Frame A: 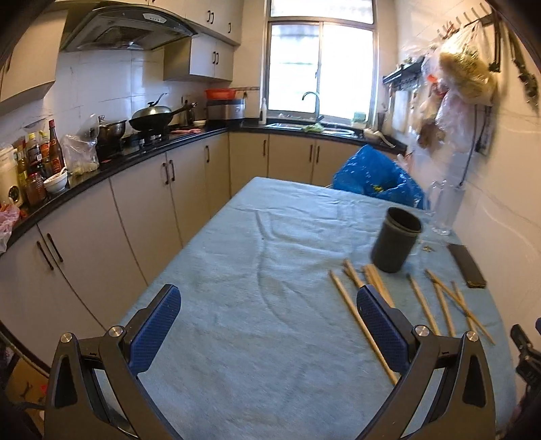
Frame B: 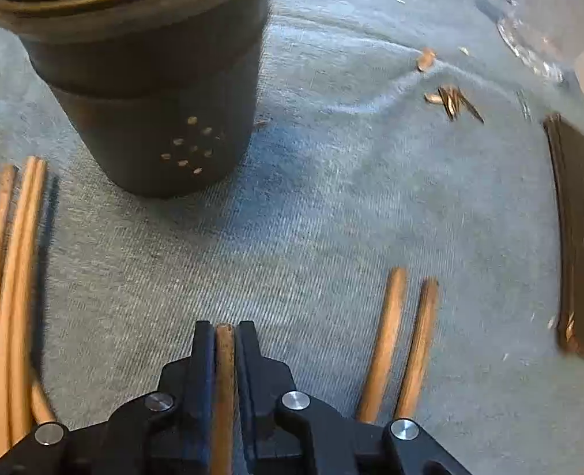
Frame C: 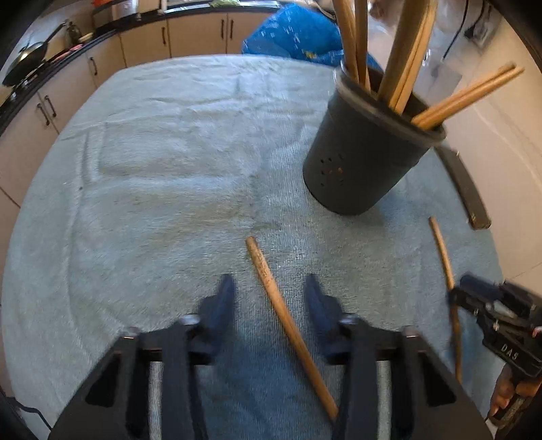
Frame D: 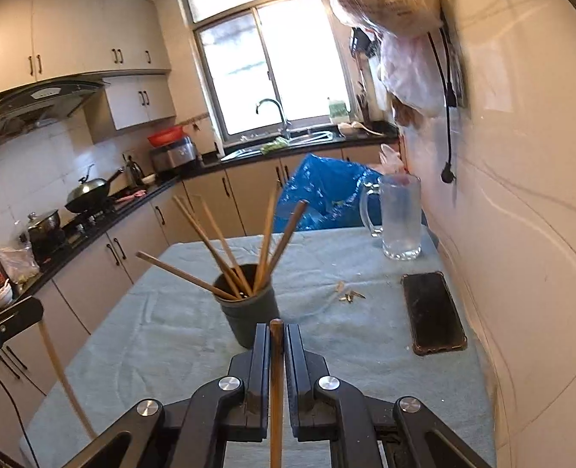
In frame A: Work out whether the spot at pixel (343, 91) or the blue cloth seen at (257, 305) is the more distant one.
the spot at pixel (343, 91)
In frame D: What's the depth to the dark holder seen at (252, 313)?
0.32 m
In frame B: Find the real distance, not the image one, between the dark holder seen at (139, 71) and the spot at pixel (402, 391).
0.13 m
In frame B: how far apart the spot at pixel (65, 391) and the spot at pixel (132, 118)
0.10 m
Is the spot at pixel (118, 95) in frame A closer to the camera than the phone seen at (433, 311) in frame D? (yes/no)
no
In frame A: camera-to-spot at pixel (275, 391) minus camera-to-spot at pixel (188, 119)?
-1.40 m
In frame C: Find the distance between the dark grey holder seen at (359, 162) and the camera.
0.12 m
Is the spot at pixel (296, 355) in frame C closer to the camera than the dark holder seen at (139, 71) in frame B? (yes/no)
no
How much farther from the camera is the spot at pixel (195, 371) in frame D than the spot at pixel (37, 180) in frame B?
0.21 m
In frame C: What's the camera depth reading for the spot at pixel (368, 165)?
0.12 m
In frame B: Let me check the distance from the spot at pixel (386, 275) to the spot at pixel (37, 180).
0.14 m
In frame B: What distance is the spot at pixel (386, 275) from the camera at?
0.13 m
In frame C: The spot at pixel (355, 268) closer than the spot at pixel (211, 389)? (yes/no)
no
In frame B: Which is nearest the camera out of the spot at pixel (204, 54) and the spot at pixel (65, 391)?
the spot at pixel (204, 54)
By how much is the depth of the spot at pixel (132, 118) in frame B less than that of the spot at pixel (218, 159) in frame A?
1.49 m
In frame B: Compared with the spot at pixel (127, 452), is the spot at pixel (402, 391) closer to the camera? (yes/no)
no
